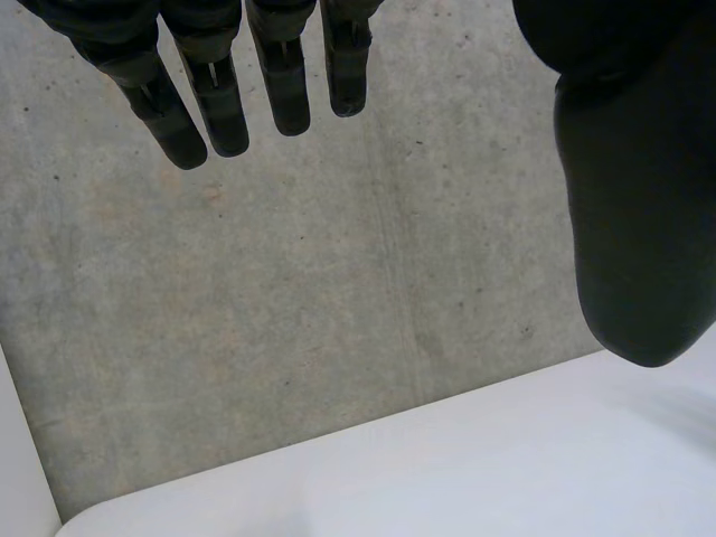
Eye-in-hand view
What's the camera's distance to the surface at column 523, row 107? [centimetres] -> 72.5
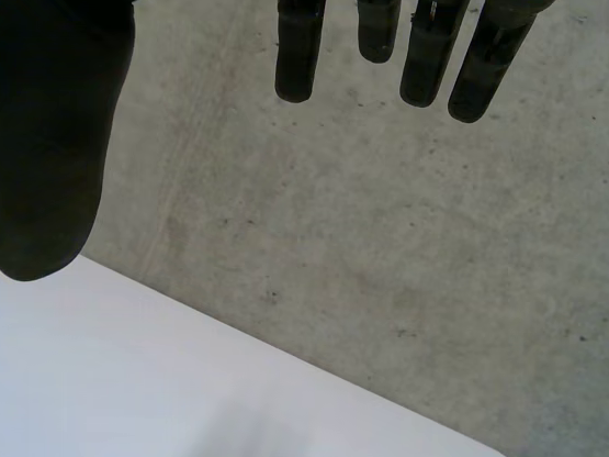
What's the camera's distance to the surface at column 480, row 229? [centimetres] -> 62.4
